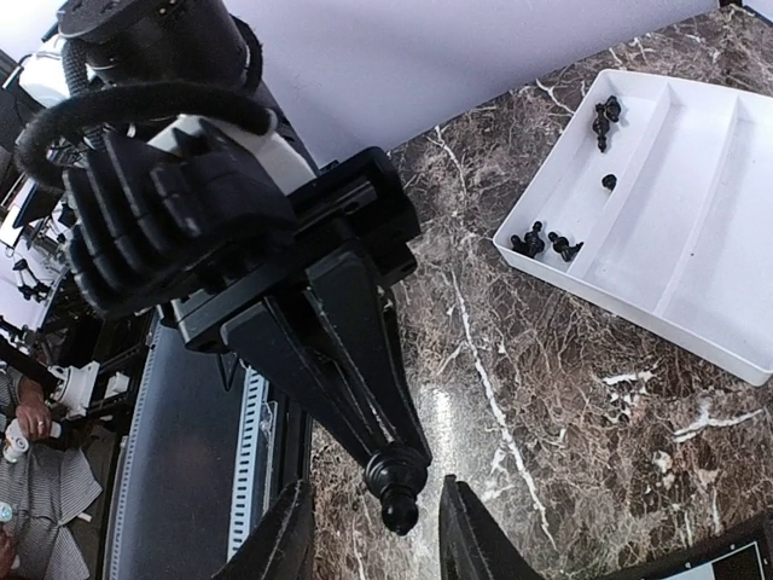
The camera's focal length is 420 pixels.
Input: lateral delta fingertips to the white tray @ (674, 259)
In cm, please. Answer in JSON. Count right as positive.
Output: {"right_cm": 24.8}
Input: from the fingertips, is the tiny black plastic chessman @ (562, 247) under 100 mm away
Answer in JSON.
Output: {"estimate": false}
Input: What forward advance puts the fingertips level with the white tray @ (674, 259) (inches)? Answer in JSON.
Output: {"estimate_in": 8.1}
